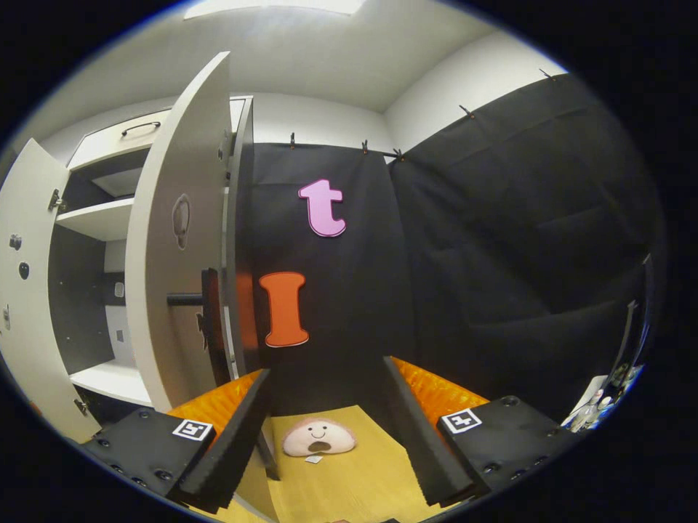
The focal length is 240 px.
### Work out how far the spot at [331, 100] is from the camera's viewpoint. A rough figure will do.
1.7 metres

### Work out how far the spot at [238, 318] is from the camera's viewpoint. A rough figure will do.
0.3 metres

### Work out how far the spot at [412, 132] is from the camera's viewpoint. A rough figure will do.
1.5 metres

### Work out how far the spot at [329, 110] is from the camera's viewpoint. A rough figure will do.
1.6 metres

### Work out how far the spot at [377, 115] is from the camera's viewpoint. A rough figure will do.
1.8 metres

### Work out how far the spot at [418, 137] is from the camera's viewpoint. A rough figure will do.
1.5 metres

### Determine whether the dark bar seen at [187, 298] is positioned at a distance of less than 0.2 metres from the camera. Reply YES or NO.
YES

